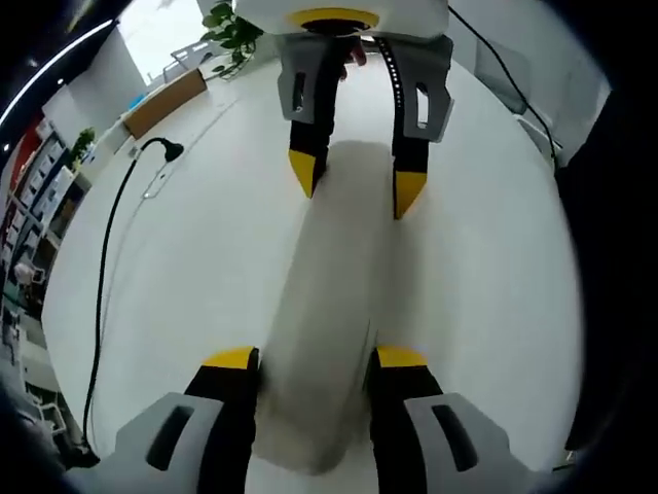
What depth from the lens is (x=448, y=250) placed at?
0.465 feet

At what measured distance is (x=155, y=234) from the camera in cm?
20.1

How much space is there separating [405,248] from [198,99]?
0.684 m

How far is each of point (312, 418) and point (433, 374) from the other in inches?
3.13

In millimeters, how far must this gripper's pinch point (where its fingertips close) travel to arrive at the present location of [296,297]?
32

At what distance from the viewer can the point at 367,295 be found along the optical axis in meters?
0.104

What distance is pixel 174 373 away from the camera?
12.6 centimetres

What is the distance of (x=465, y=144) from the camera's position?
0.636ft

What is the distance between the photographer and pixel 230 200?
0.653 ft

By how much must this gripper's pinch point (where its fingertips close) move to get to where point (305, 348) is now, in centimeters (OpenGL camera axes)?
(-0.4, 0.4, 3.0)

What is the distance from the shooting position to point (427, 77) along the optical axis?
0.241 feet

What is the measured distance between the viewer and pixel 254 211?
0.186 metres

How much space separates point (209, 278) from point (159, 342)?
7.9 centimetres

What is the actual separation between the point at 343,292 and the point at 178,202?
229 millimetres

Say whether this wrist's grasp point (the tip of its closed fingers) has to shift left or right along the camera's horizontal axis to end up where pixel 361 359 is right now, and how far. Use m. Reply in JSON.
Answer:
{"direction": "right", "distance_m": 0.022}

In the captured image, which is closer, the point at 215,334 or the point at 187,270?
the point at 215,334

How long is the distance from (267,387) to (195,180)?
0.805 feet

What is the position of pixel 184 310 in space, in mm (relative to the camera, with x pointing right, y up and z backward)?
(-113, -51, -151)

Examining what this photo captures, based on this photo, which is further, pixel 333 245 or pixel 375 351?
pixel 333 245

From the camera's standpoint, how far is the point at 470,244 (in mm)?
140

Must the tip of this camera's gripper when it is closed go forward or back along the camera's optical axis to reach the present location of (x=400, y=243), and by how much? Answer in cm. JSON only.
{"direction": "forward", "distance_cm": 2.6}

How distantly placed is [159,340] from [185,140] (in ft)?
1.114

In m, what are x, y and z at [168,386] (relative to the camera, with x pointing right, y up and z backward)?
(-0.127, -0.114, -0.121)

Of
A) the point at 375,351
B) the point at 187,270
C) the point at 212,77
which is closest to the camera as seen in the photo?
the point at 375,351

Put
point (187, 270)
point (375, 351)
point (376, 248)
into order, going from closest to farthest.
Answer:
point (375, 351)
point (376, 248)
point (187, 270)

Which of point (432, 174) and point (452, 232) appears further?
point (432, 174)

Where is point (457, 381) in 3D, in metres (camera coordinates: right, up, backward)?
(0.087, -0.084, -0.100)
